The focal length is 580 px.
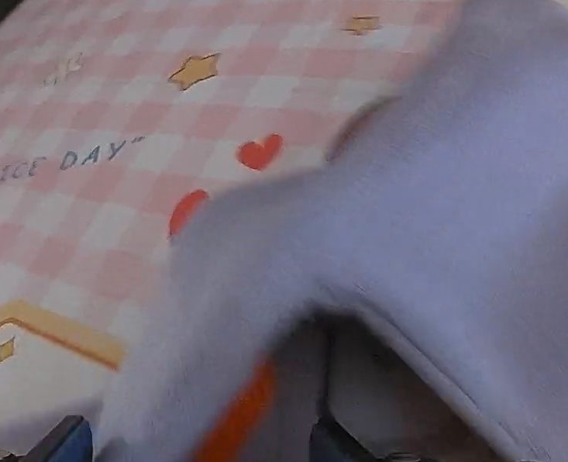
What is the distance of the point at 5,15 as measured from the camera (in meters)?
0.597

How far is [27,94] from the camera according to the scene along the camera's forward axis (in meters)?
0.448

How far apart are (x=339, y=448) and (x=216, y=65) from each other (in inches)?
12.28

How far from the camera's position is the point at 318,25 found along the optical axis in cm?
36.4

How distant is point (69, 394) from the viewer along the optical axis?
257 millimetres

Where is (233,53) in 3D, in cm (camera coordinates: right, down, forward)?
(-3.1, -11.9, 37.4)

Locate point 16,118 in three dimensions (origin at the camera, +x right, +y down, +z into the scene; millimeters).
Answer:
(-213, -96, 429)

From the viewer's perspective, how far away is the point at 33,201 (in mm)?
355

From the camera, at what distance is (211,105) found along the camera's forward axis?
34.9 cm

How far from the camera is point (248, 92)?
13.56 inches

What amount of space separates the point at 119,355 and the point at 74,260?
0.248ft

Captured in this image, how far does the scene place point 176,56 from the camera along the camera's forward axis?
39.6 cm

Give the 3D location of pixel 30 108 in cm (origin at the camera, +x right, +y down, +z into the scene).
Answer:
(-20.2, -10.4, 43.2)

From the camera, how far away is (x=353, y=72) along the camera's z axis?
0.325 metres

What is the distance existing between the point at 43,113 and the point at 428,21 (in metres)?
0.290
